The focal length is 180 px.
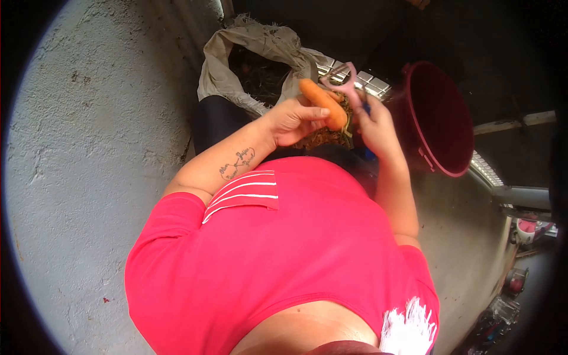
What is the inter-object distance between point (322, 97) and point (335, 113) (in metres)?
0.033

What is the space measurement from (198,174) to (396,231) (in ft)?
1.288

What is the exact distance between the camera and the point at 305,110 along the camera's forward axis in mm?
270

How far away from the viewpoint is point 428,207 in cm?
97.3

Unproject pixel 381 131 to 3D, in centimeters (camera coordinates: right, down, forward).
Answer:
(16.1, -7.7, 26.5)

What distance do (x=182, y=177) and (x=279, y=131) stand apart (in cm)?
20.2

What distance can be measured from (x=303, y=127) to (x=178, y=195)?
24.8 centimetres

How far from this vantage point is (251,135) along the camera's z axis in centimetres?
30.1

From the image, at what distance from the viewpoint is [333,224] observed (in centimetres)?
22.0

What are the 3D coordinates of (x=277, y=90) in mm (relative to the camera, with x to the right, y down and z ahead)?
(-31, -371, 705)

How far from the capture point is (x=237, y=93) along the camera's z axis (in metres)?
0.540

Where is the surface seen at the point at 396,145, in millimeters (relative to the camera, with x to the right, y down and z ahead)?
(190, -57, 267)

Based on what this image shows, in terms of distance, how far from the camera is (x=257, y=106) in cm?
56.2

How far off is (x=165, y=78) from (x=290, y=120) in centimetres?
60.5

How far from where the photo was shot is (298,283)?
165mm

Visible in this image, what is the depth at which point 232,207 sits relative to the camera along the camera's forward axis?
21.2 cm

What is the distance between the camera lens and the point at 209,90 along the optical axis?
0.545 metres

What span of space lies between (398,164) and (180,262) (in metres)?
0.347

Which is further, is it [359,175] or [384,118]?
[359,175]
